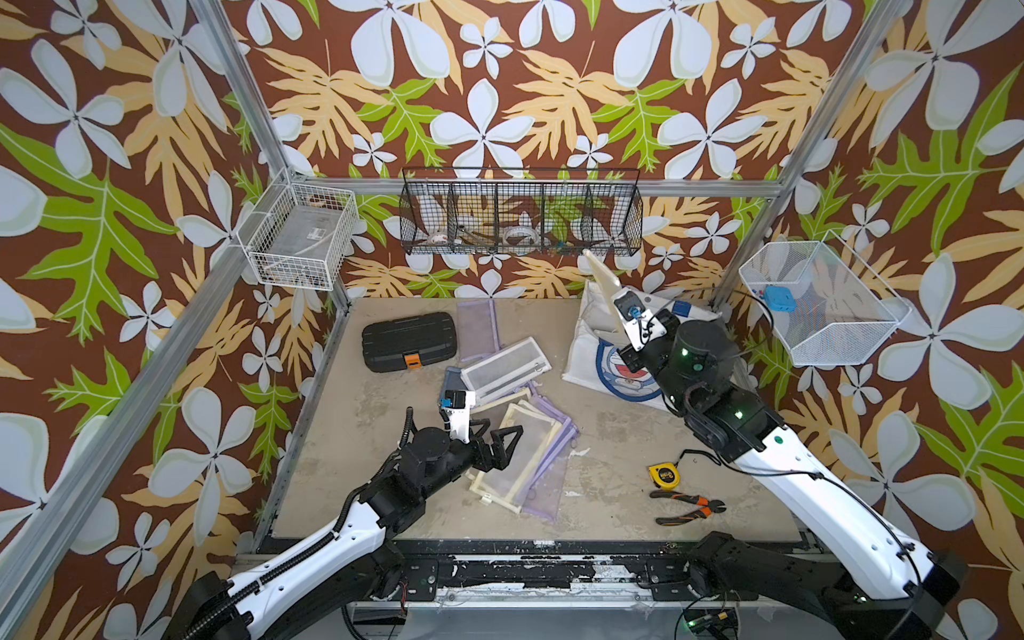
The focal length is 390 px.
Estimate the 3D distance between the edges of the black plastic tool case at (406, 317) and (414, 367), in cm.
15.2
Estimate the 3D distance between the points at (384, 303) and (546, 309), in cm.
51.9
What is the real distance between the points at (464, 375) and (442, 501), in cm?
30.2
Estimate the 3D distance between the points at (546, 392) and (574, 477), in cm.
23.0
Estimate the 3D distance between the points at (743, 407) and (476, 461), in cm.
42.3
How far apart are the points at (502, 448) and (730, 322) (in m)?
0.925
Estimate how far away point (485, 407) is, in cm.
98.0
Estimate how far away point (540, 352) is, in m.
1.056
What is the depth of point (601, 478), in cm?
88.8
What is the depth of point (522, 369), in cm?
103.4
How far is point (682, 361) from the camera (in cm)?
48.5
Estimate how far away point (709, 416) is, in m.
0.486
